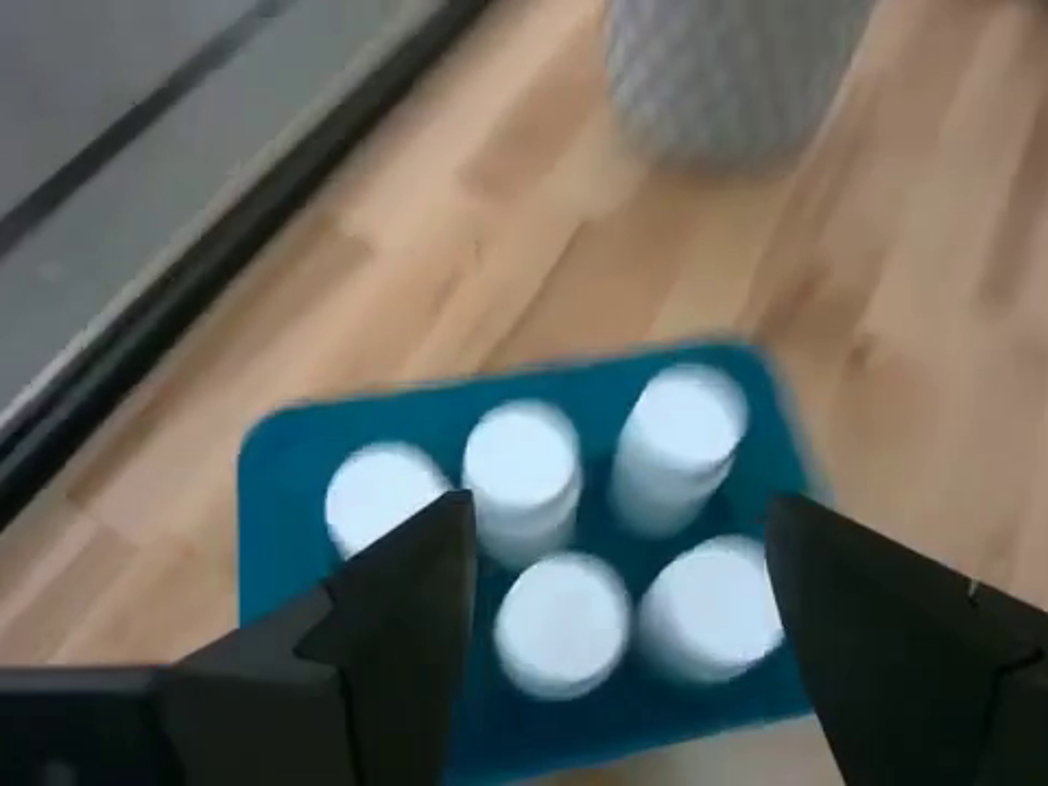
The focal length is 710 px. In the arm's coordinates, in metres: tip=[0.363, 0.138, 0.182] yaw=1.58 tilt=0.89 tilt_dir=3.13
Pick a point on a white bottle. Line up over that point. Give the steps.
White bottle: pixel (566, 608)
Spot straight below the gripper: (588, 658)
Error right in the picture ≈ -0.006 m
Error up in the picture ≈ 0.014 m
Picture right, in the arm's axes = (cos(yaw), sin(yaw)) = (cos(1.58), sin(1.58)) = (-0.009, 1.000)
Picture up, in the arm's axes = (-sin(yaw), cos(yaw)) = (-1.000, -0.009)
Move = error right × picture right + error up × picture up = -0.006 × (-0.009, 1.000) + 0.014 × (-1.000, -0.009) = (-0.014, -0.006) m
New position = tip + move = (0.363, 0.138) + (-0.014, -0.006) = (0.349, 0.132) m
Length of the move = √((-0.014)² + (-0.006)²) = 0.015 m
Already lined up (within 0.02 m)? 0.015 < 0.02, so yes
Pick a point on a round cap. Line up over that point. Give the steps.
Round cap: pixel (387, 481)
Spot straight below the gripper: (588, 658)
Error right in the picture ≈ -0.063 m
Error up in the picture ≈ 0.053 m
Picture right, in the arm's axes = (cos(yaw), sin(yaw)) = (cos(1.58), sin(1.58)) = (-0.009, 1.000)
Picture up, in the arm's axes = (-sin(yaw), cos(yaw)) = (-1.000, -0.009)
Move = error right × picture right + error up × picture up = -0.063 × (-0.009, 1.000) + 0.053 × (-1.000, -0.009) = (-0.052, -0.063) m
New position = tip + move = (0.363, 0.138) + (-0.052, -0.063) = (0.311, 0.075) m
Length of the move = √((-0.052)² + (-0.063)²) = 0.082 m
Already lined up (within 0.02 m)? 0.082 ≥ 0.02, so no
